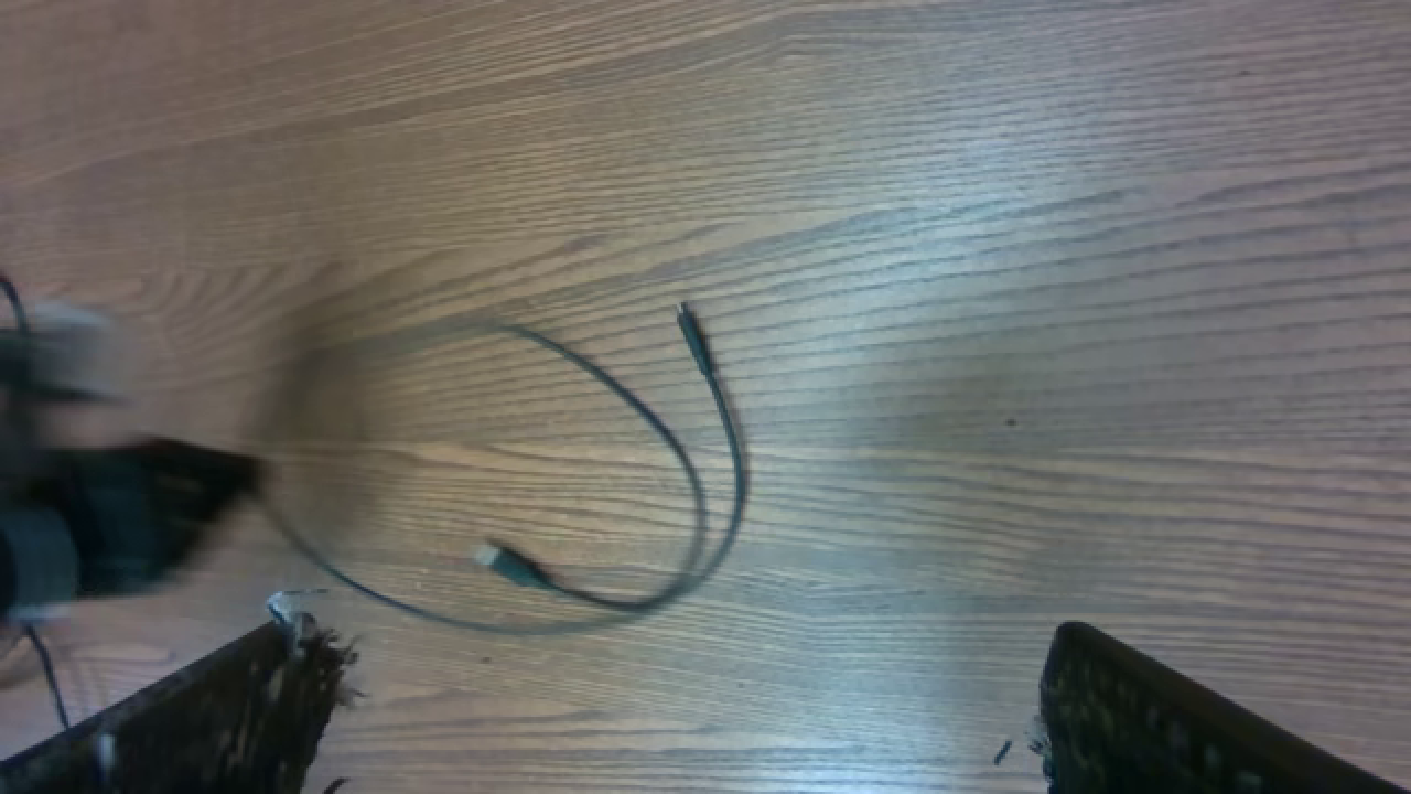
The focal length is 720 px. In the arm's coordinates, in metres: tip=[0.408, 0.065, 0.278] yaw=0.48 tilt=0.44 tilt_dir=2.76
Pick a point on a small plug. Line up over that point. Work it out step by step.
Small plug: pixel (512, 563)
Spot straight below the gripper: (864, 410)
Gap right in the image ≈ -0.209 m
Gap up in the image ≈ -0.104 m
Image right, in the arm's axes = (cos(yaw), sin(yaw)) = (cos(0.48), sin(0.48)) = (0.887, 0.462)
Image up, in the arm's axes = (-sin(yaw), cos(yaw)) = (-0.462, 0.887)
Move = gap right * image right + gap up * image up = -0.209 * (0.887, 0.462) + (-0.104) * (-0.462, 0.887) = (-0.137, -0.189) m
New position = tip + move = (0.408, 0.065) + (-0.137, -0.189) = (0.271, -0.124) m
Distance to move = sqrt((-0.137)^2 + (-0.189)^2) = 0.233 m
Lined up before the move (within 0.02 m)? 0.233 >= 0.02, so no
